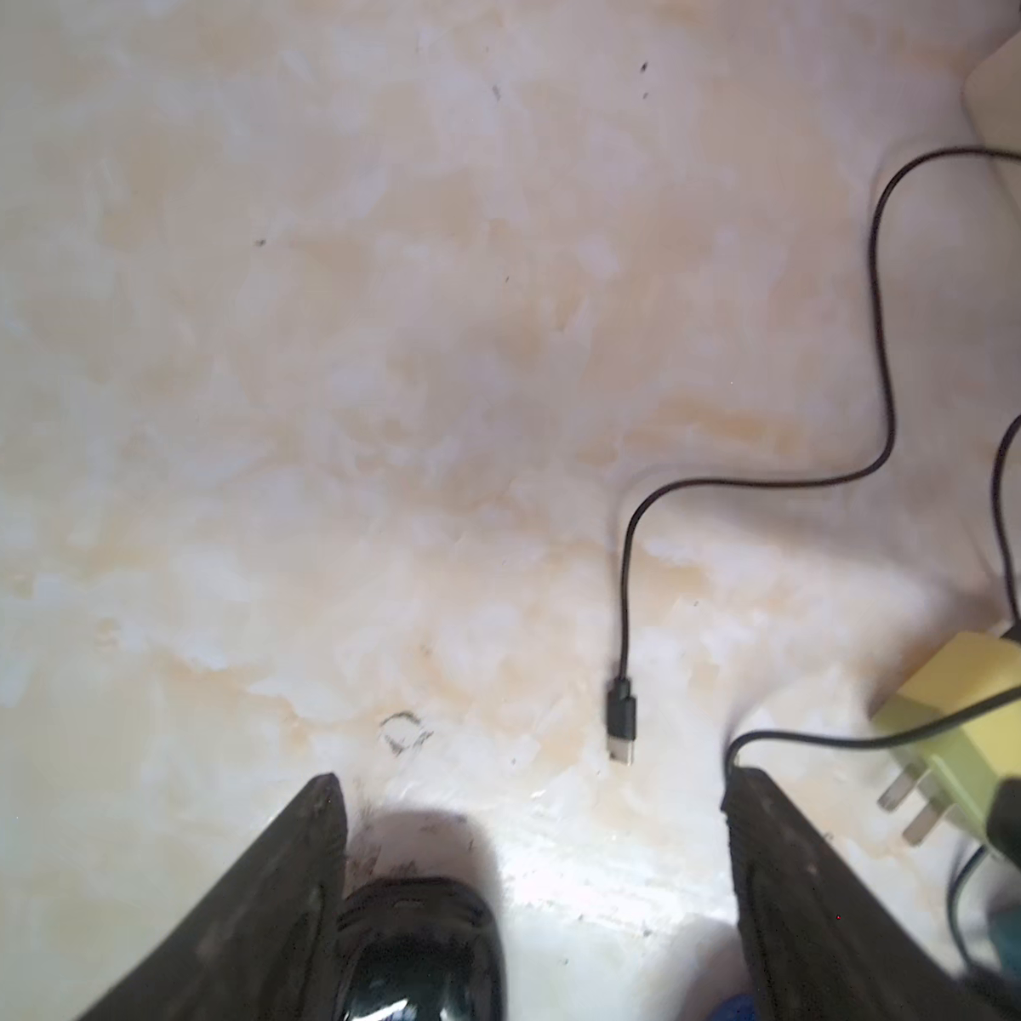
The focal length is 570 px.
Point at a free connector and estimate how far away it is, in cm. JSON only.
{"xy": [623, 720], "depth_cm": 17.9}
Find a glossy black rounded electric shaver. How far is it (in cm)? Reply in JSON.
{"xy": [413, 945], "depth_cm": 14.3}
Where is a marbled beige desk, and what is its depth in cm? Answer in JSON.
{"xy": [236, 354], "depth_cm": 17.7}
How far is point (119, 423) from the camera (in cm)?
17.3
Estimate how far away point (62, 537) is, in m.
0.170
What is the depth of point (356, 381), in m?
0.180
